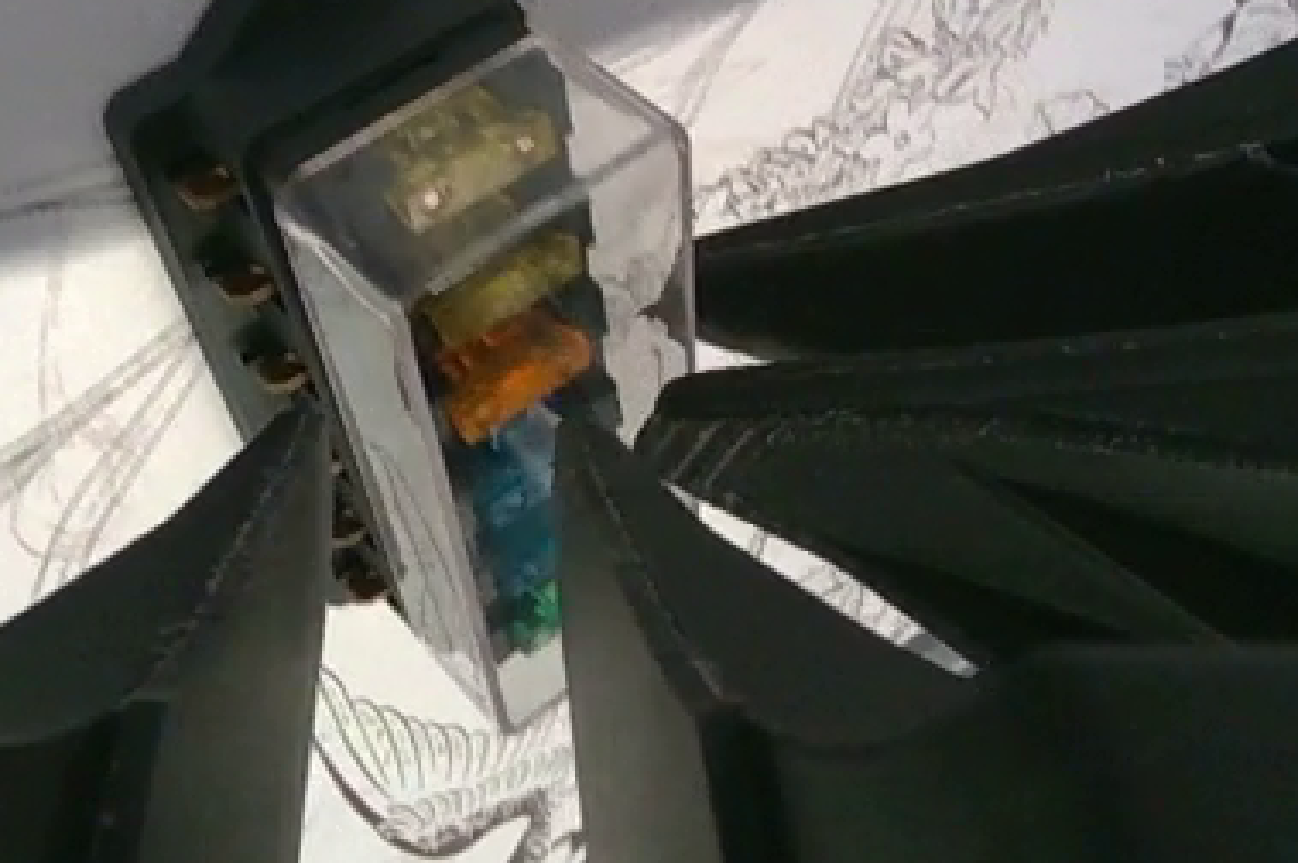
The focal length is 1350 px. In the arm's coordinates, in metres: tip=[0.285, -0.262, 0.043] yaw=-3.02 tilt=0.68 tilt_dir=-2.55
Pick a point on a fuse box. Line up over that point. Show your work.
Fuse box: at (419, 217)
Going straight down, the gripper lands at: (392, 439)
Gap right in the image ≈ 0.004 m
Gap up in the image ≈ 0.028 m
Image right, in the arm's axes = (cos(yaw), sin(yaw)) = (cos(-3.02), sin(-3.02)) = (-0.993, -0.121)
Image up, in the arm's axes = (-sin(yaw), cos(yaw)) = (0.121, -0.993)
Move = gap right × image right + gap up × image up = 0.004 × (-0.993, -0.121) + 0.028 × (0.121, -0.993) = (-0.001, -0.028) m
Target = tip + move = (0.285, -0.262) + (-0.001, -0.028) = (0.284, -0.290) m
Distance to move = √((-0.001)² + (-0.028)²) = 0.028 m
Already lined up (within 0.02 m)? 0.028 ≥ 0.02, so no
